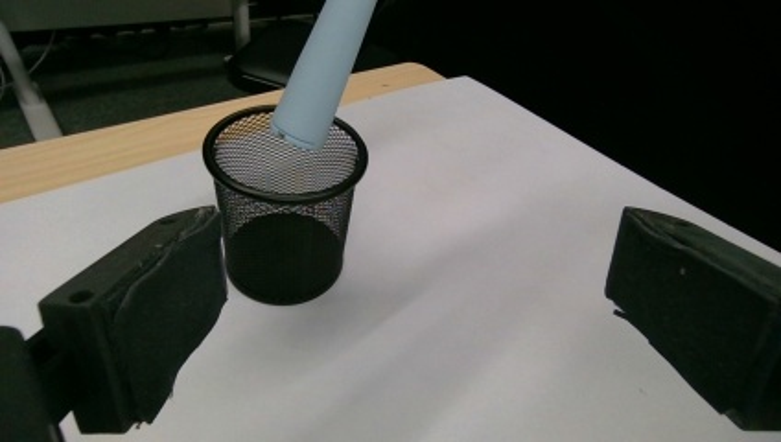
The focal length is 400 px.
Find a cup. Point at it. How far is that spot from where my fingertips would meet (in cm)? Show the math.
Where the fingertips would meet: at (425, 228), depth ≈ 11.2 cm
Cup: at (282, 183), depth ≈ 27.1 cm
Ahead = object depth - fingertip depth = 27.1 - 11.2 = 15.9 cm
Right of the fingertips ≈ -8.3 cm
Down from the fingertips ≈ -2.8 cm
Straight-line distance = sqrt(ahead^2 + right^2 + down^2) = sqrt(15.9^2 + (-8.3)^2 + (-2.8)^2) = 18.2 cm
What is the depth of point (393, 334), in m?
0.27
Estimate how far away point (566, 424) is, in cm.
24.4
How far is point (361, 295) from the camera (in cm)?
28.3
